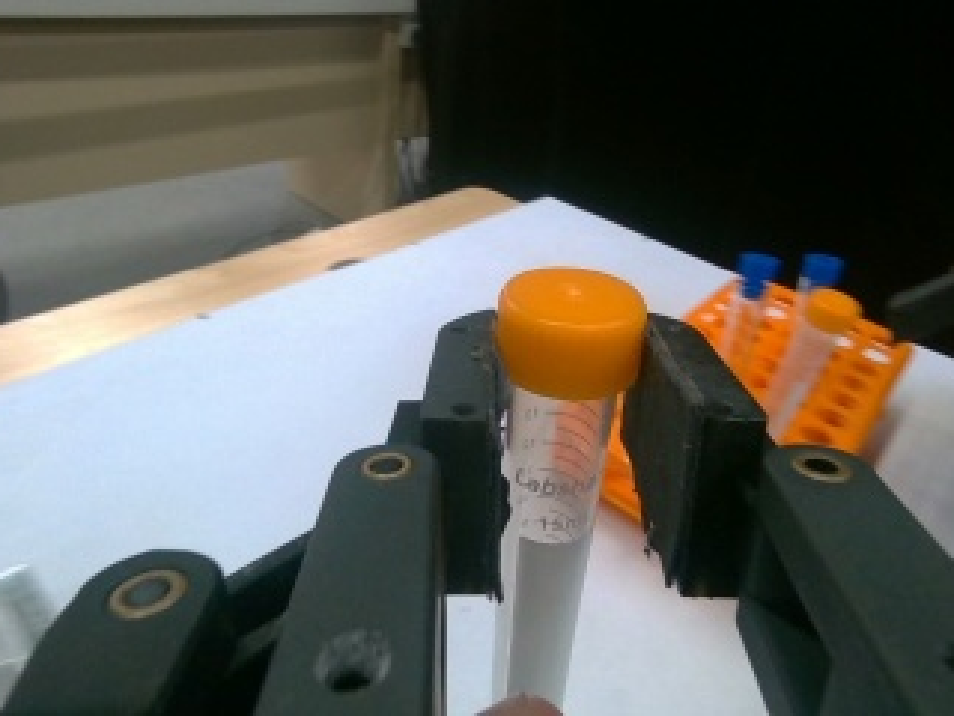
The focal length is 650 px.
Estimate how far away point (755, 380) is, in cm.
37.1
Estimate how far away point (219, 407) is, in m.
0.374
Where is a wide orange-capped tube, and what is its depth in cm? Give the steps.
Location: (570, 308)
Edges: (496, 334), (642, 334)
Span in the image = 642 − 496 = 146 px
Real span ≈ 2.2 cm
Depth = focal length × real span / span in the image = 650 × 2.2 / 146 = 9.8 cm
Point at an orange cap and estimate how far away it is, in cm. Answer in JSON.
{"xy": [833, 308], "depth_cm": 27.3}
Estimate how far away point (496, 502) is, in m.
0.081
